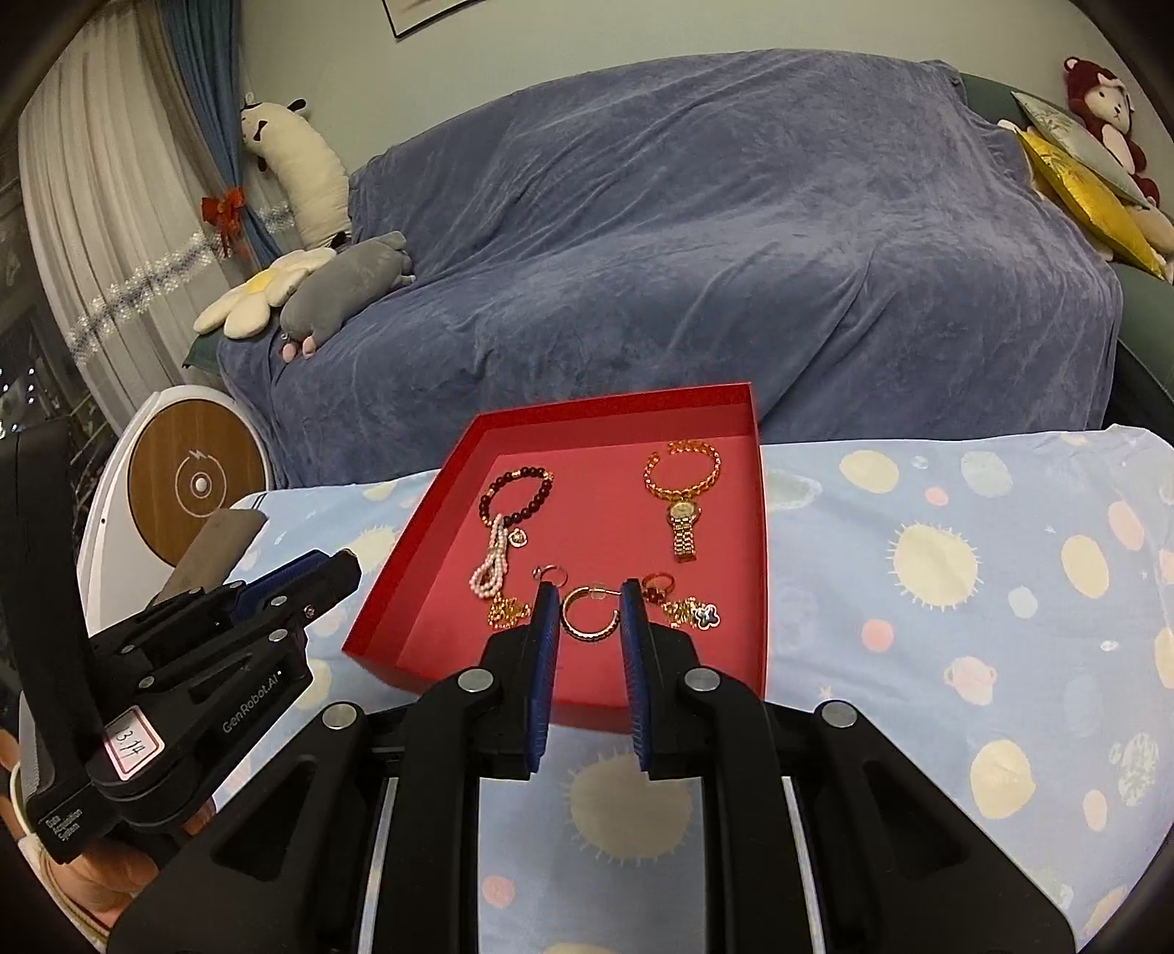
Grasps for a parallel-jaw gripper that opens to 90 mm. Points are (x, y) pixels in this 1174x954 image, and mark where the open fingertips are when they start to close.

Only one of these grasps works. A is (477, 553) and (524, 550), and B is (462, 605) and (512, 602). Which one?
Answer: A

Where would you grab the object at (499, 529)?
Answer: [[480, 554], [521, 555]]

